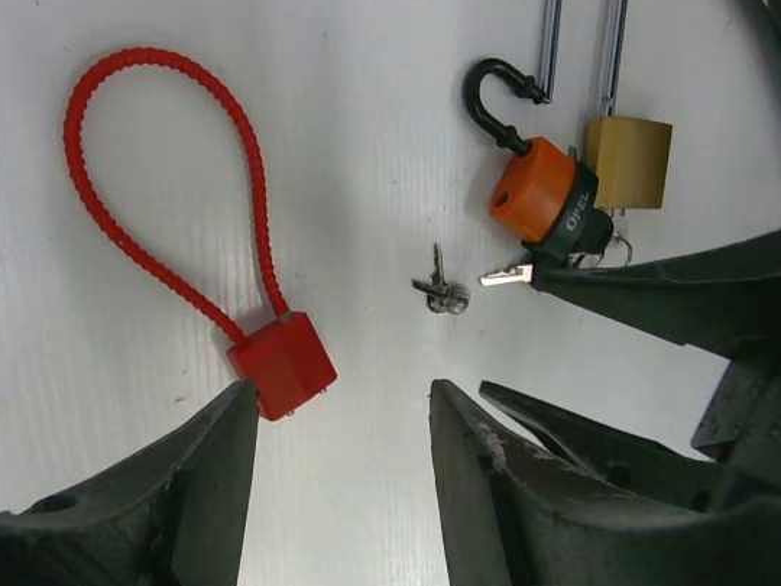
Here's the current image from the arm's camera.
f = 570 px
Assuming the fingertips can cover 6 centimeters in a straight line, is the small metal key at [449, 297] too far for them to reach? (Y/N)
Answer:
Y
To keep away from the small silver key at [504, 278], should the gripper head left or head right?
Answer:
left
